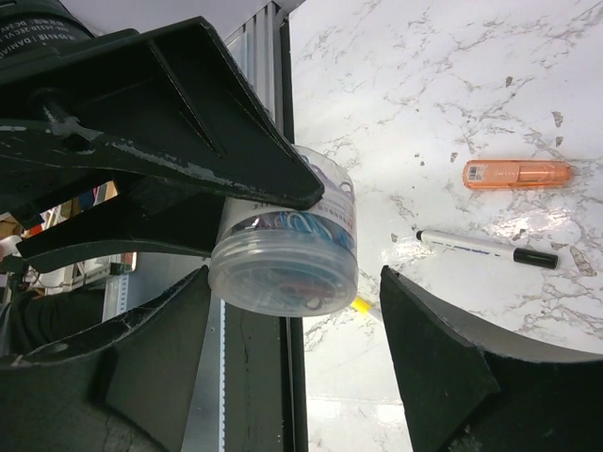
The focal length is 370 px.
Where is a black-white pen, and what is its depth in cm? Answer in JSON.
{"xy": [485, 248], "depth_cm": 33.0}
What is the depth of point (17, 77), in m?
0.11
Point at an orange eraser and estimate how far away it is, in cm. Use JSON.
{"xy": [516, 172], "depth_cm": 32.3}
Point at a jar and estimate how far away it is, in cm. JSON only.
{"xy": [283, 273], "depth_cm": 13.2}
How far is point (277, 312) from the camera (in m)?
0.17
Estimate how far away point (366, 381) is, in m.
0.40
